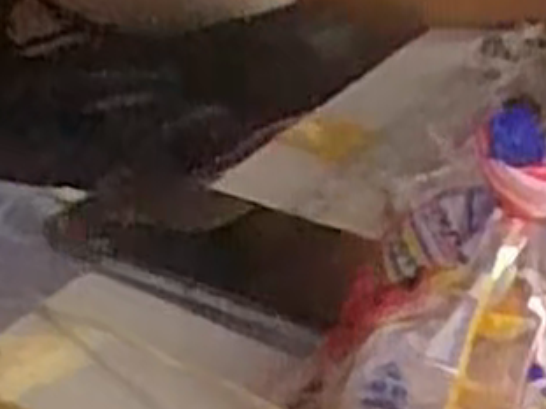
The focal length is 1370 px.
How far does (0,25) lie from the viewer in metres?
1.068

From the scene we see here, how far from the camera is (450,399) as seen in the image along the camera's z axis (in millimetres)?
448

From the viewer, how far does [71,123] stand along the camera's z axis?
3.530 feet

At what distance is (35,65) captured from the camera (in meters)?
1.071

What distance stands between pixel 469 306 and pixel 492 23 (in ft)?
1.455

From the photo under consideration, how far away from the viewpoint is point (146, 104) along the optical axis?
3.408 feet

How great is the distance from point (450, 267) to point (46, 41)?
64.4 centimetres

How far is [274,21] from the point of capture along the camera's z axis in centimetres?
101.0

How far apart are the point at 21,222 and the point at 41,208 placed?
1.7cm

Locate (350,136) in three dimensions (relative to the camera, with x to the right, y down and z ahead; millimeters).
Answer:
(41, -37, 734)

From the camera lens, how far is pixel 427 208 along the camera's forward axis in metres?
0.485

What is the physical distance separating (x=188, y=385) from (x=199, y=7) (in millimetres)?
557

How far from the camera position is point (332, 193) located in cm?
67.3

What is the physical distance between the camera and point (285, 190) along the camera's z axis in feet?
2.225

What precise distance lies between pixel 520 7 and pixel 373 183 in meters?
0.222

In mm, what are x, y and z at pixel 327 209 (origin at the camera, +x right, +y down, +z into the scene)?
(26, 3, 650)

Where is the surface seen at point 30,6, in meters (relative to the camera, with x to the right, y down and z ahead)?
(-0.186, -0.153, 1.047)
